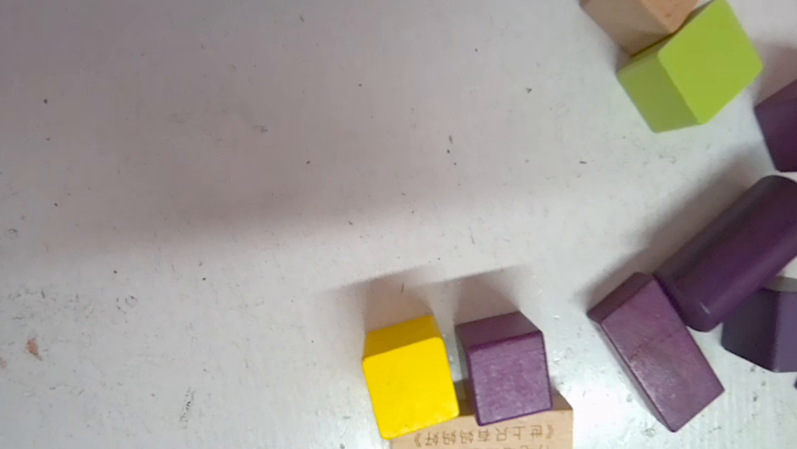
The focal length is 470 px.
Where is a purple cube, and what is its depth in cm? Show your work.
Location: (635, 315)
Endpoints: (616, 288), (698, 412)
Size in pixels = sqrt((698 - 616)**2 + (412 - 288)**2) = 149 px
Physical size ~ 6.1 cm
Distance from the camera = focal length * physical size / size in pixels = 470 * 6.1 / 149 = 19.2 cm
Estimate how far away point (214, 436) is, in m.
0.19
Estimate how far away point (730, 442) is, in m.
0.22
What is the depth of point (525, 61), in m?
0.18
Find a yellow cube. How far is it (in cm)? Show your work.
Location: (407, 373)
Endpoints: (368, 388), (449, 367)
Size in pixels = sqrt((449 - 368)**2 + (388 - 367)**2) = 84 px
Physical size ~ 2.9 cm
Distance from the camera = focal length * physical size / size in pixels = 470 * 2.9 / 84 = 16.2 cm
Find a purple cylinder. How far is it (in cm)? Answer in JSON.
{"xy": [770, 225], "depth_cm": 17.5}
